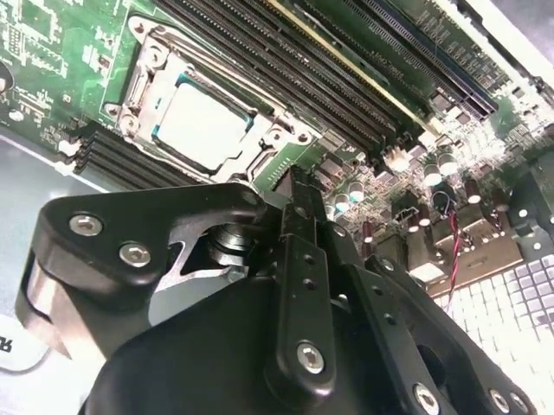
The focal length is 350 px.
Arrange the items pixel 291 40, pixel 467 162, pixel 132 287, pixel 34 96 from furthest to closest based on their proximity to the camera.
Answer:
pixel 34 96, pixel 467 162, pixel 291 40, pixel 132 287

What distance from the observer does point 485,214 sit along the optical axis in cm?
18.3

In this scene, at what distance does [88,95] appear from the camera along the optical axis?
0.191m

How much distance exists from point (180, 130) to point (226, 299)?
13.3cm

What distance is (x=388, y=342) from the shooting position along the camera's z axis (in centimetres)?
7.2

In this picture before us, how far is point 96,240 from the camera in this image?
0.224ft

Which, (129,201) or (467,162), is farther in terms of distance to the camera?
(467,162)

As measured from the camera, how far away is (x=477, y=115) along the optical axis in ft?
0.482

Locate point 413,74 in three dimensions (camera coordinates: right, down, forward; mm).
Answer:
(61, -58, 150)

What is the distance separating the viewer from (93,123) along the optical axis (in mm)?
202

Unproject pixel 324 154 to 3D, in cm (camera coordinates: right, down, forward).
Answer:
(2.7, -2.8, 18.9)

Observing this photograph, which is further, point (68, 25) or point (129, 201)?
point (68, 25)

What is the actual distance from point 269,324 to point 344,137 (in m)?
0.124

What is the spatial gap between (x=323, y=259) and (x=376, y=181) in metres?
0.114

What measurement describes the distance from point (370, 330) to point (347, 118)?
4.64 inches

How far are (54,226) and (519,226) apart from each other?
197mm

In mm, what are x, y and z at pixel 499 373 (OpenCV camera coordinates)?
(55, 41, 83)

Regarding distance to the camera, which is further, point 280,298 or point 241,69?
point 241,69

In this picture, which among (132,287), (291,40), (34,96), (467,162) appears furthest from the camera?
(34,96)

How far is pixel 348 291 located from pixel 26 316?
0.078 meters

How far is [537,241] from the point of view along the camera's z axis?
6.52 inches

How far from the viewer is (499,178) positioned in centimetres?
17.8

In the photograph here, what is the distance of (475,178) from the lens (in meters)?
0.181
